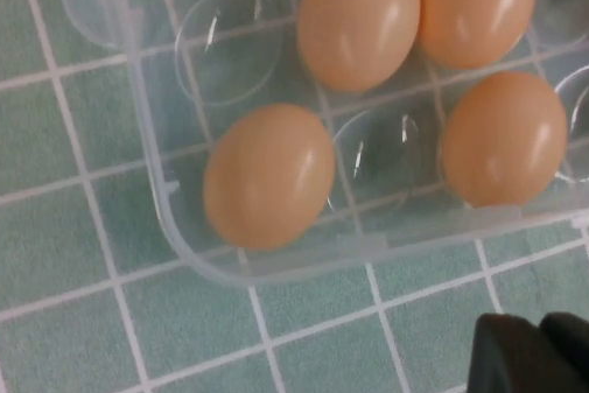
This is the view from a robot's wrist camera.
the corner egg real width (cm): 4.5
